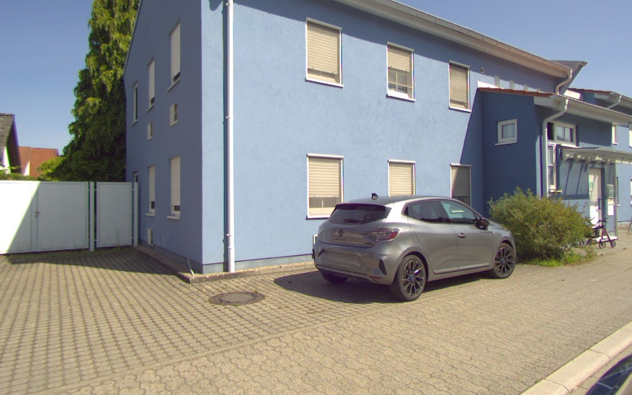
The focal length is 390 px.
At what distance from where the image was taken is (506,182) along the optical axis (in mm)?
11134

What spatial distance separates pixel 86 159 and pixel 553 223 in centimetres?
1470

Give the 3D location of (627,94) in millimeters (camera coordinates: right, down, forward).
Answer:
(13389, -4278, 17380)

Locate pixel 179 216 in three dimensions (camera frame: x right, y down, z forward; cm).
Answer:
(-278, 37, 780)

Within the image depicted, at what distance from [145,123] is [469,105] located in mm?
9241

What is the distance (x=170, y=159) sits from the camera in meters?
8.63

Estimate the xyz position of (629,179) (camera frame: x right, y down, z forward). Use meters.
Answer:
(14.83, -0.85, 19.22)

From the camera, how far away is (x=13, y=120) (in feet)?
73.6

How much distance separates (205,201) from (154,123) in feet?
13.7

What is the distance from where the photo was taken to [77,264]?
26.0 feet

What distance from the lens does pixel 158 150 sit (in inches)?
369

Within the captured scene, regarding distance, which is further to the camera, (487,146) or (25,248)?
(487,146)

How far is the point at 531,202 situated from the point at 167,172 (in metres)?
8.15

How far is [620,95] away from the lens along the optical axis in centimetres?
1734

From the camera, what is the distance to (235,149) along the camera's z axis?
279 inches

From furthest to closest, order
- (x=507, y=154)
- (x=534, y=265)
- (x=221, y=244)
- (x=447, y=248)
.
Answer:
(x=507, y=154) → (x=534, y=265) → (x=221, y=244) → (x=447, y=248)

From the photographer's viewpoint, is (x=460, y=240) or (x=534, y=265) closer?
(x=460, y=240)

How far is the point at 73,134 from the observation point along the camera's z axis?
1410 centimetres

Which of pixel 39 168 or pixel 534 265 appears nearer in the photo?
pixel 534 265

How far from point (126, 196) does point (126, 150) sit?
9.91 ft

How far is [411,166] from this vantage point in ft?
32.4

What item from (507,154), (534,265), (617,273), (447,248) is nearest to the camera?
(447,248)

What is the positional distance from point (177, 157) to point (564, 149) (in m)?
10.3
